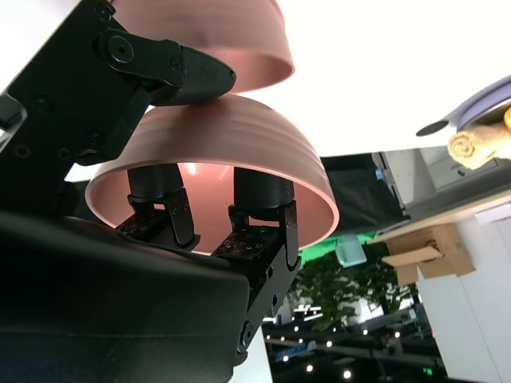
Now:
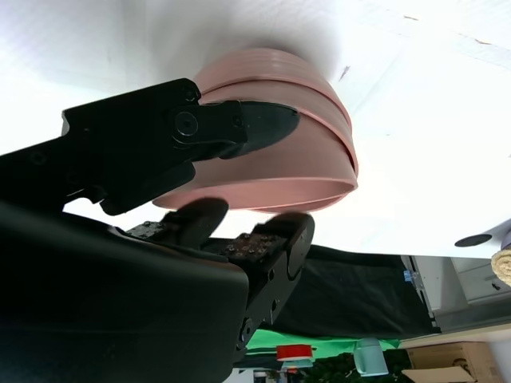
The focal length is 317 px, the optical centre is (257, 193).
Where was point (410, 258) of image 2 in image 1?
[381, 156]
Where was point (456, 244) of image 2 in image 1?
[417, 134]
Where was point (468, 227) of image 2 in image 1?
[426, 116]
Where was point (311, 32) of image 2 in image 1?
out of view
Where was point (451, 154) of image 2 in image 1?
[402, 40]
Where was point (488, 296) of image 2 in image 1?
[454, 183]
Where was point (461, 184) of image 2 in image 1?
[415, 72]
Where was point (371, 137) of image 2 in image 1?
[320, 32]
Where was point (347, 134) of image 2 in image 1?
[277, 23]
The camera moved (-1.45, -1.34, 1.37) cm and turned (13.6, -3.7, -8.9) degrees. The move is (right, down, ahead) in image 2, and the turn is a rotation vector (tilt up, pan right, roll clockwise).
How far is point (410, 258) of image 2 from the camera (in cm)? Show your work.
Same point in image 1: (381, 156)
Lens distortion: small
With the camera's turn undone = (381, 156) rotated by (-13.6, 3.7, 8.9) degrees = (405, 253)
Disparity in x = 405 - 410 = -5 px, too small to triangulate
Estimated depth: about 110.3 cm
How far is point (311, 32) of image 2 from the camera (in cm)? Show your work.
Same point in image 1: out of view, so can't triangulate
Estimated depth: about 21.0 cm
